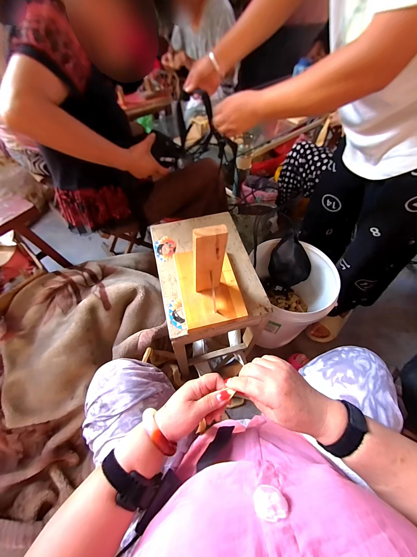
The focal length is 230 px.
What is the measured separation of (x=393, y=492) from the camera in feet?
0.875

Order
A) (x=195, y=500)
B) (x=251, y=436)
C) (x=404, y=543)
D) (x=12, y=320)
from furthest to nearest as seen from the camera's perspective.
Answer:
(x=12, y=320)
(x=251, y=436)
(x=195, y=500)
(x=404, y=543)

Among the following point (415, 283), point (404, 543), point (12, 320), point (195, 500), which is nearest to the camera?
point (404, 543)

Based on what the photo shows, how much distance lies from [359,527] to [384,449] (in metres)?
0.114

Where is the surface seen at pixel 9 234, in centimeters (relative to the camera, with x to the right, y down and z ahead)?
(-77.1, -16.9, 87.5)

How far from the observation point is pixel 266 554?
193 millimetres

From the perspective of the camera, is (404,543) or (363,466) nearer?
(404,543)

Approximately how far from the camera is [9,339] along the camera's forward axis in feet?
2.354

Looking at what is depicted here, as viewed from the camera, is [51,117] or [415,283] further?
[415,283]

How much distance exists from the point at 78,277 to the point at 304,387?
2.661 feet

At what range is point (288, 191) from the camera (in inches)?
42.69

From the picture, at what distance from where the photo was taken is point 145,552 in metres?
0.209

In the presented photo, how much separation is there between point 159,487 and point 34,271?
0.945 m

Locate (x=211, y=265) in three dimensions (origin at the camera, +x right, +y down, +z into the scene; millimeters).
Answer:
(5, -25, 447)

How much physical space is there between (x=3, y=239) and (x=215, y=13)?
1.496 m

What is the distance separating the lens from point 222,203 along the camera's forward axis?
90.4 centimetres

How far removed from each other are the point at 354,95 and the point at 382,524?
563 mm

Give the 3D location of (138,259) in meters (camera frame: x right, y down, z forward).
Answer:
(-0.319, -0.088, 1.029)

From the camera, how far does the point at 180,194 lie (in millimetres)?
819

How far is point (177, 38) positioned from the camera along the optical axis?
51.18 inches

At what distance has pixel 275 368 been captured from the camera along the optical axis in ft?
1.061

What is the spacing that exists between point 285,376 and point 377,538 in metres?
0.152

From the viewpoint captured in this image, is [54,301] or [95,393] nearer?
[95,393]
